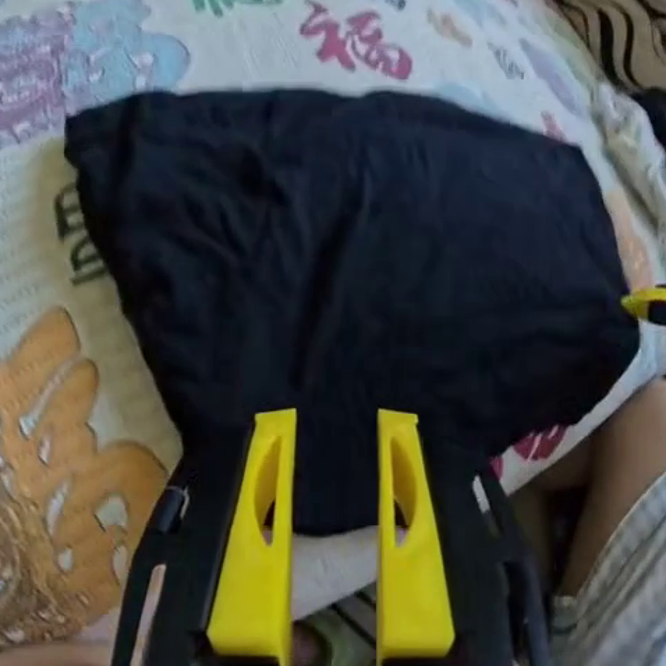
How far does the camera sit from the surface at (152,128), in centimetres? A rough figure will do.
Estimated at 20 centimetres.

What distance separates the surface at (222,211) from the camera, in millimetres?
Roughly 216 millimetres.

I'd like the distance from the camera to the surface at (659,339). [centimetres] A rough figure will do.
Maybe 48 centimetres.

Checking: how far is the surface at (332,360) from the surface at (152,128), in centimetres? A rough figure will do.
Best guess: 18 centimetres.

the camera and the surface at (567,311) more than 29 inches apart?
no

